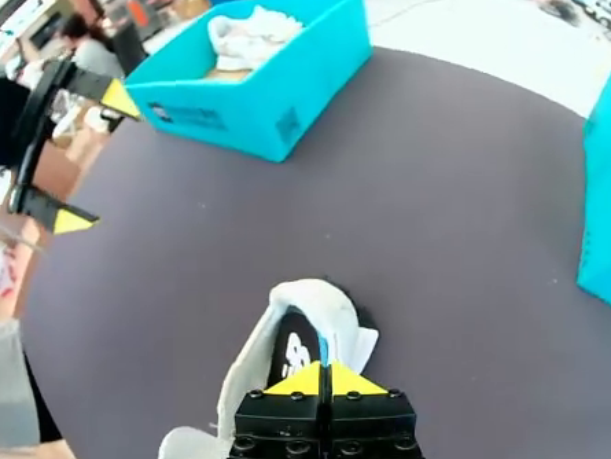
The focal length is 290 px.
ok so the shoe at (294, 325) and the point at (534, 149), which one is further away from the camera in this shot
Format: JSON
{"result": "point at (534, 149)"}
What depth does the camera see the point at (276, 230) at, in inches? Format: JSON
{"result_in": 13.7}
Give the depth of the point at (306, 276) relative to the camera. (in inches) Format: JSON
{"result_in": 12.3}
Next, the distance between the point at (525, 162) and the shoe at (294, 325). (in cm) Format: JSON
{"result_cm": 35.1}
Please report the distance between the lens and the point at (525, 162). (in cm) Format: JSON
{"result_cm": 29.7}
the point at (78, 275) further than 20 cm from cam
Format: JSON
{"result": true}
